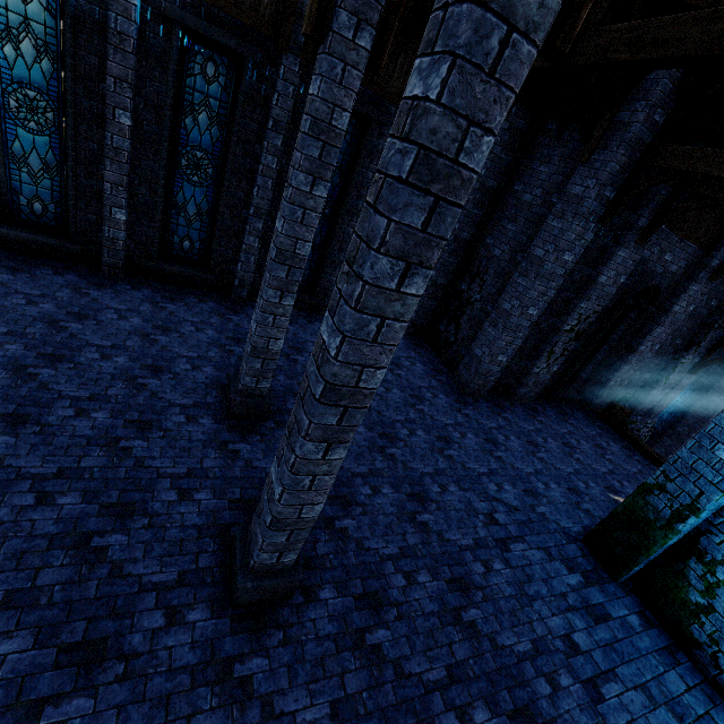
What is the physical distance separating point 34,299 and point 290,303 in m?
5.64

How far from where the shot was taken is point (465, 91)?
6.13 ft

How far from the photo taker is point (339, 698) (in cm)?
375

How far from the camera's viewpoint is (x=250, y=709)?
343 centimetres

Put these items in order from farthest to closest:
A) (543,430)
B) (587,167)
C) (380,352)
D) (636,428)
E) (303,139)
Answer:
(636,428), (543,430), (587,167), (303,139), (380,352)

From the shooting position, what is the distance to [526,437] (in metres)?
9.84

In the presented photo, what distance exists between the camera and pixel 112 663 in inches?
132

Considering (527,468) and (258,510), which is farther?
(527,468)

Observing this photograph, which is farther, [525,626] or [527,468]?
[527,468]

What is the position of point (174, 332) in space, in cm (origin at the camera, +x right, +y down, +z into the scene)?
(-413, -66, 798)

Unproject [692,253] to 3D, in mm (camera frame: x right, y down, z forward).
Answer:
(9519, -3108, 10414)

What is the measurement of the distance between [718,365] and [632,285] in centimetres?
1178

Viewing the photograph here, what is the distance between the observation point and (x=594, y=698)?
4723 mm

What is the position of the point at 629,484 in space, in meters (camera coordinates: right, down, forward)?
(7.19, 3.30, 9.73)

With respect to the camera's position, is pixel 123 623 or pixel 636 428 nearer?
pixel 123 623

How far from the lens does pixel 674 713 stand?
4957 millimetres

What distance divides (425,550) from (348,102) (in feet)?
20.6

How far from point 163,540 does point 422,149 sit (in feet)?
16.2

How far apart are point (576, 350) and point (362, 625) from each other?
10.3m

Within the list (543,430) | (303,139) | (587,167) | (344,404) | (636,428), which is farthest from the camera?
(636,428)

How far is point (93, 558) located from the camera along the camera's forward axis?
3.97 metres

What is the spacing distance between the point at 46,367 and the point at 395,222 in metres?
6.58

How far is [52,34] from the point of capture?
22.1 feet
